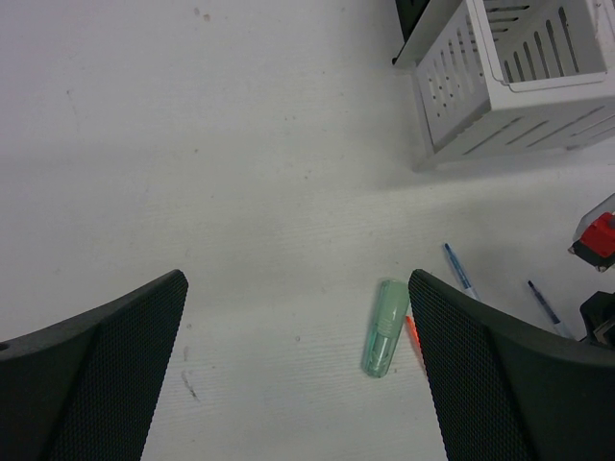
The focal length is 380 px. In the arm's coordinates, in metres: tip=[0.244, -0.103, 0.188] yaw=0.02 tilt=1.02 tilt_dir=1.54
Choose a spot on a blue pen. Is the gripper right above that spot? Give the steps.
Blue pen: at (464, 280)
Going straight down, the gripper lands at: (281, 297)
Offset right in the image ~ 0.168 m
Offset up in the image ~ 0.016 m
Image right, in the arm's axes = (cos(yaw), sin(yaw)) = (cos(0.02), sin(0.02)) = (1.000, 0.020)
Image up, in the arm's axes = (-sin(yaw), cos(yaw)) = (-0.020, 1.000)
Move = offset right * image right + offset up * image up = 0.168 * (1.000, 0.020) + 0.016 * (-0.020, 1.000) = (0.168, 0.019) m
Goal = tip + move = (0.244, -0.103) + (0.168, 0.019) = (0.412, -0.084) m
Length of the move = sqrt(0.168**2 + 0.019**2) = 0.169 m
Lined up (within 0.02 m)? 0.169 >= 0.02, so no
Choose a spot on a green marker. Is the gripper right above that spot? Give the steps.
Green marker: at (394, 298)
Going straight down, the gripper lands at: (281, 297)
Offset right in the image ~ 0.098 m
Offset up in the image ~ 0.000 m
Image right, in the arm's axes = (cos(yaw), sin(yaw)) = (cos(0.02), sin(0.02)) = (1.000, 0.020)
Image up, in the arm's axes = (-sin(yaw), cos(yaw)) = (-0.020, 1.000)
Move = offset right * image right + offset up * image up = 0.098 * (1.000, 0.020) + 0.000 * (-0.020, 1.000) = (0.098, 0.002) m
Goal = tip + move = (0.244, -0.103) + (0.098, 0.002) = (0.342, -0.101) m
Length of the move = sqrt(0.098**2 + 0.002**2) = 0.098 m
Lined up (within 0.02 m)? 0.098 >= 0.02, so no
